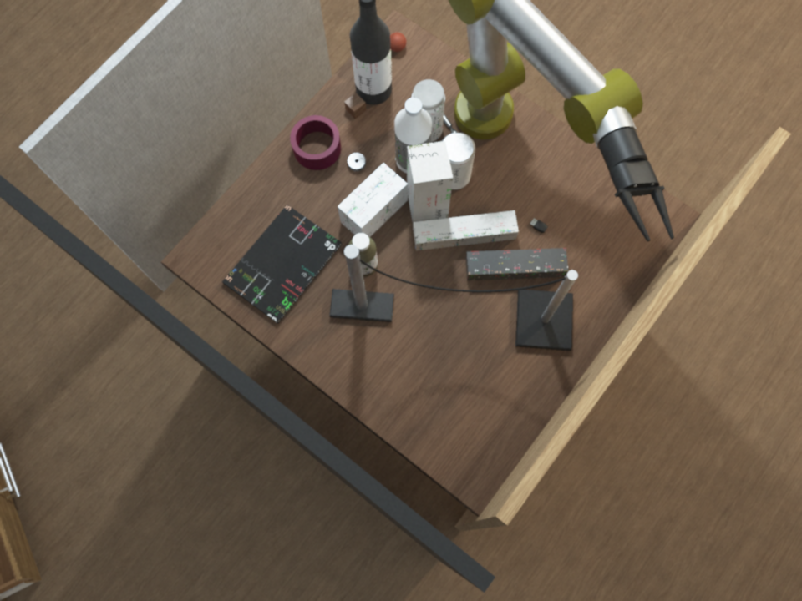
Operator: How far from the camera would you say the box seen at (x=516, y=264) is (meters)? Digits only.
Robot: 1.51
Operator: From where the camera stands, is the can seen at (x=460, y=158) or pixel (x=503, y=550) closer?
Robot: can seen at (x=460, y=158)
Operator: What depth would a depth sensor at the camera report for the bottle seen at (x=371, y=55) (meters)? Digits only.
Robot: 1.48
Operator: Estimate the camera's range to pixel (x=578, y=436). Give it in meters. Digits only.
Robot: 2.11
